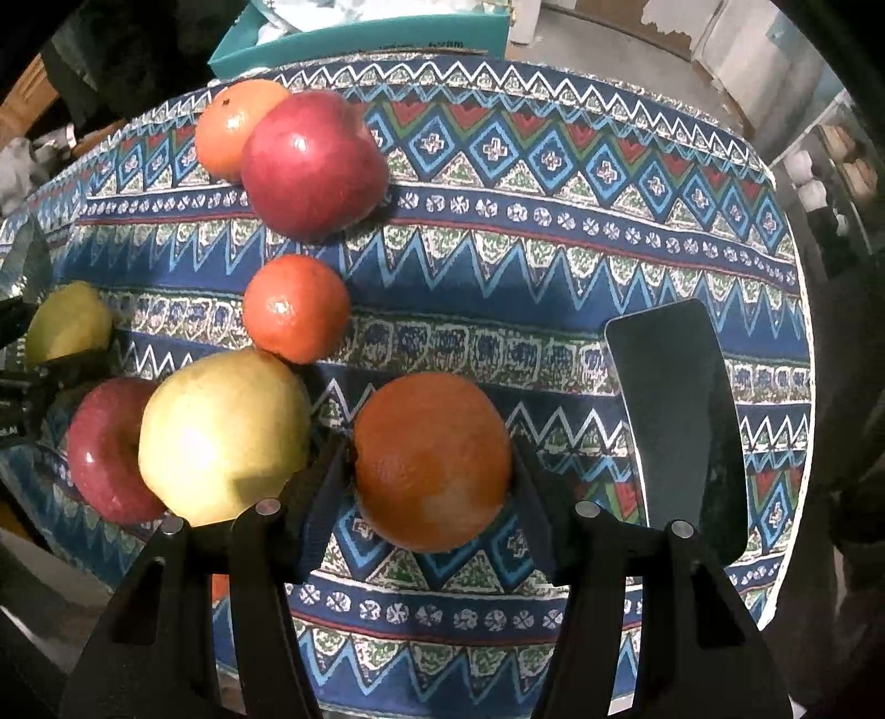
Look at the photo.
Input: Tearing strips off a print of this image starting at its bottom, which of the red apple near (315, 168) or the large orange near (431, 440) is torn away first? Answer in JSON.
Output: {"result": "the large orange"}
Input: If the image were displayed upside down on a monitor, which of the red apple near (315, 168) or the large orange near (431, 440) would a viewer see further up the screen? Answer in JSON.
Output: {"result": "the large orange"}
